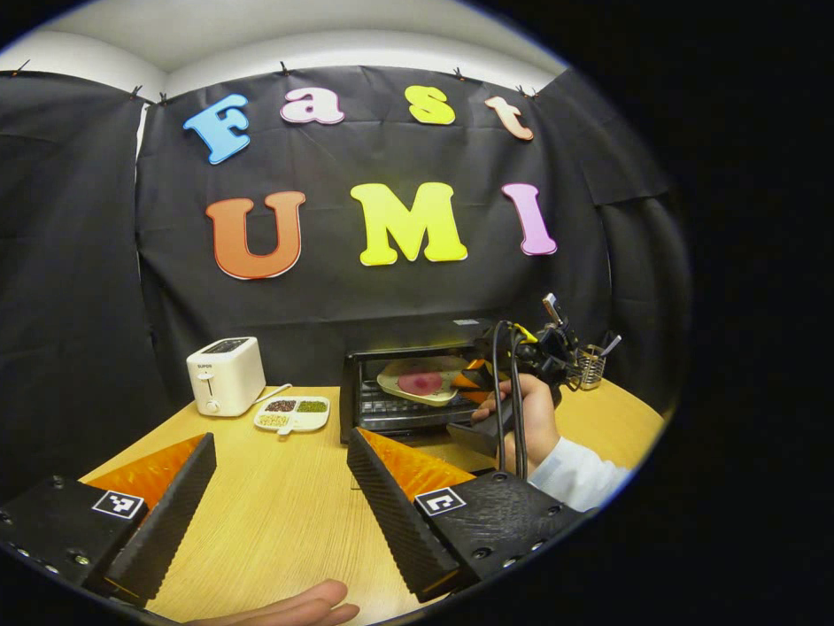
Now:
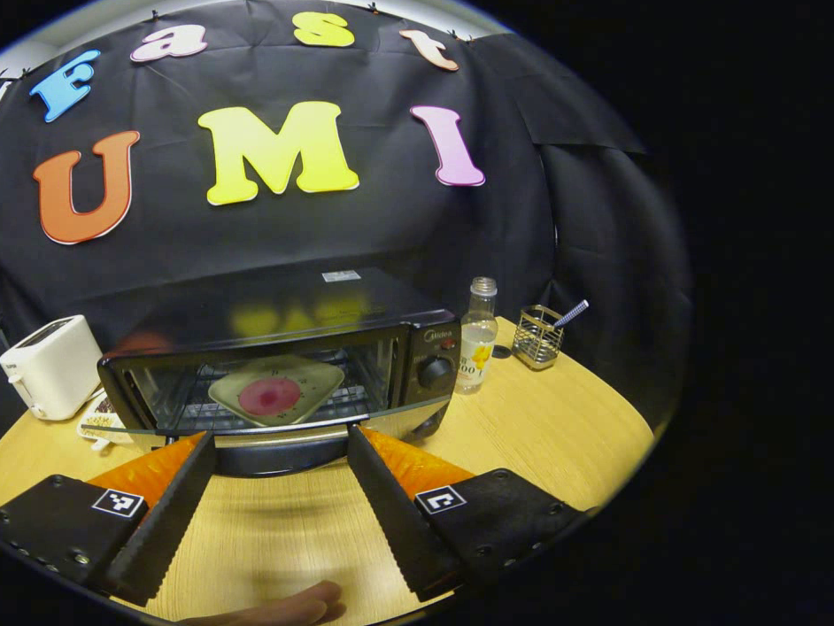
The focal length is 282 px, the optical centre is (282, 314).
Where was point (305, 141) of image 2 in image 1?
[430, 218]
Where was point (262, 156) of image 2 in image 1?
[400, 229]
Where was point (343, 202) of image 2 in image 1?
[456, 269]
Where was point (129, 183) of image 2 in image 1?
[299, 238]
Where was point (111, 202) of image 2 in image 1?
[283, 250]
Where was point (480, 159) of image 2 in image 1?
[553, 229]
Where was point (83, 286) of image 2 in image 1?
[251, 315]
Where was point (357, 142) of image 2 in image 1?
[465, 219]
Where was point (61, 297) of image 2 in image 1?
[228, 321]
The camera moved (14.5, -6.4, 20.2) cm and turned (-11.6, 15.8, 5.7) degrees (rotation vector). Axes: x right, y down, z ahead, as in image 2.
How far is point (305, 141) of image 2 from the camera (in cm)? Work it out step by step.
In image 1: (430, 218)
Lens distortion: too large to triangulate
Depth ≈ 51.2 cm
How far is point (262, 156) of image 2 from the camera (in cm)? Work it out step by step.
In image 1: (400, 229)
Lens distortion: too large to triangulate
Depth ≈ 51.9 cm
